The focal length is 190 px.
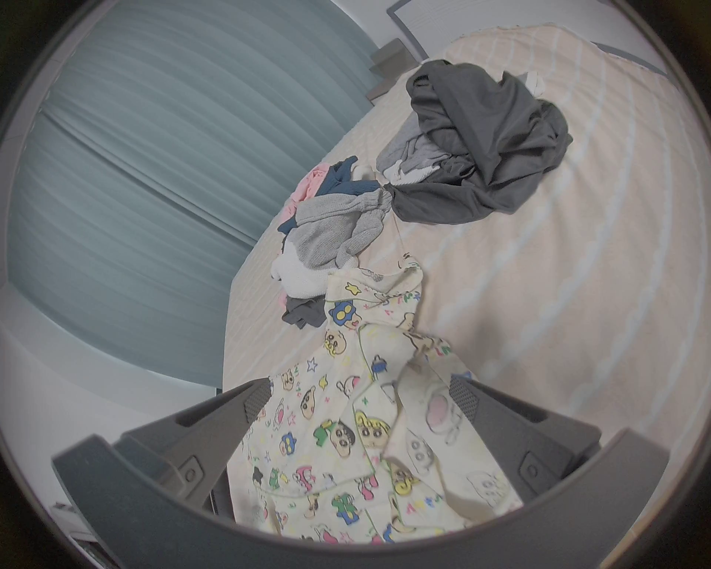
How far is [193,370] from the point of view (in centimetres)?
142.4

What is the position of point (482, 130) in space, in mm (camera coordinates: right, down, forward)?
(145, -176, 155)

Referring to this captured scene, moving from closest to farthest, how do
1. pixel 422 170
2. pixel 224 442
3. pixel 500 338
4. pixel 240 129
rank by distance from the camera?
1. pixel 224 442
2. pixel 500 338
3. pixel 422 170
4. pixel 240 129

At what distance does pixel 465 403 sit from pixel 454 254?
194 millimetres

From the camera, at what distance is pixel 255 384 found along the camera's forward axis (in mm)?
78

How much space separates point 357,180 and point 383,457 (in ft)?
1.516

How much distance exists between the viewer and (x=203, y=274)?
115.0 cm

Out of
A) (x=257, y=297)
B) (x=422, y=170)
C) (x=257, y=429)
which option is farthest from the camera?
(x=257, y=297)

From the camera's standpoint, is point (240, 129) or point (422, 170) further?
point (240, 129)

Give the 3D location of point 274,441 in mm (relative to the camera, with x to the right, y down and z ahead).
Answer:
(-155, 300, 287)

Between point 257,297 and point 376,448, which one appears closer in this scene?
point 376,448

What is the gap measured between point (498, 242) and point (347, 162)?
1.101 feet

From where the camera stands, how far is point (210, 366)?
1528 mm

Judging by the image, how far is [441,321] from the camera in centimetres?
20.3

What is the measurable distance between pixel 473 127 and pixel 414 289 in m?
0.211

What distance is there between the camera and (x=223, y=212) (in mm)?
1023

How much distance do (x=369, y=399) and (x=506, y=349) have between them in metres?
0.143

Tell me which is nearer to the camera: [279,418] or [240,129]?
[279,418]

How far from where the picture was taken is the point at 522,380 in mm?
125

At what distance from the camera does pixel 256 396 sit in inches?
2.99

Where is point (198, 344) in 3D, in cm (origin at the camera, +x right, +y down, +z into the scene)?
(-140.1, 53.5, 136.7)

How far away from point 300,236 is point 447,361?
31.3 centimetres

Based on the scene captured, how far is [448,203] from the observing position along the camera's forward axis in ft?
0.813
